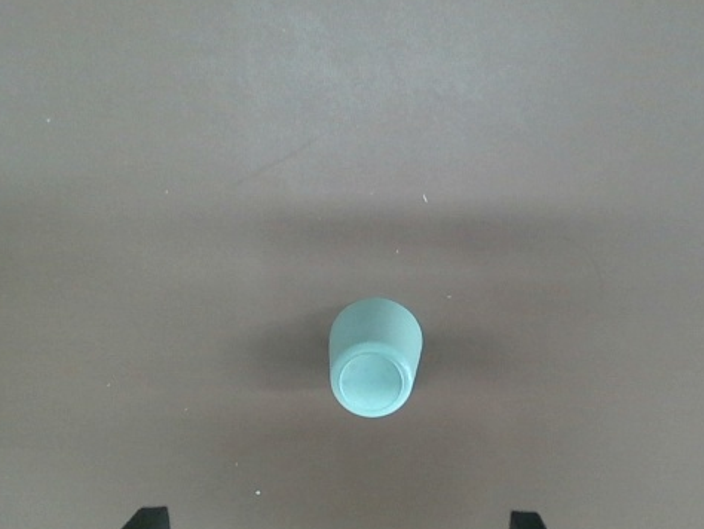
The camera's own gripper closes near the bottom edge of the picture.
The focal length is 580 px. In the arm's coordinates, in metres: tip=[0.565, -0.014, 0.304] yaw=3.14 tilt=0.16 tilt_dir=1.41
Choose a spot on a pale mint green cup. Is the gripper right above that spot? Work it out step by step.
Pale mint green cup: at (375, 335)
Going straight down, the gripper lands at: (375, 287)
Offset right in the picture ≈ 0.002 m
Offset up in the picture ≈ -0.019 m
Picture right, in the arm's axes = (cos(yaw), sin(yaw)) = (cos(3.14), sin(3.14)) = (-1.000, 0.002)
Picture up, in the arm's axes = (-sin(yaw), cos(yaw)) = (-0.002, -1.000)
Move = offset right * picture right + offset up * picture up = 0.002 * (-1.000, 0.002) + (-0.019) * (-0.002, -1.000) = (-0.002, 0.019) m
Goal = tip + move = (0.565, -0.014) + (-0.002, 0.019) = (0.563, 0.005) m
Length of the move = sqrt((-0.002)^2 + 0.019^2) = 0.019 m
Lined up (within 0.02 m)? 0.019 < 0.02, so yes
